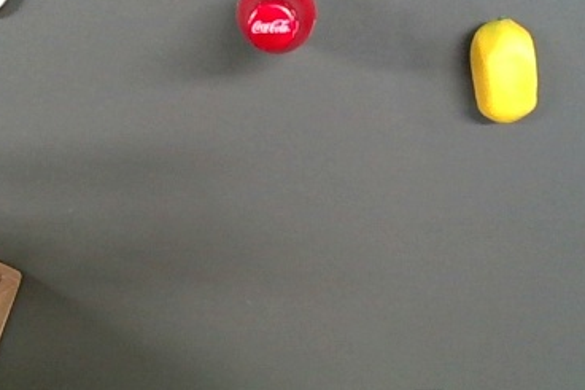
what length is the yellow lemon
0.078 meters
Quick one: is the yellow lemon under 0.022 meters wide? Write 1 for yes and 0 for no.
0
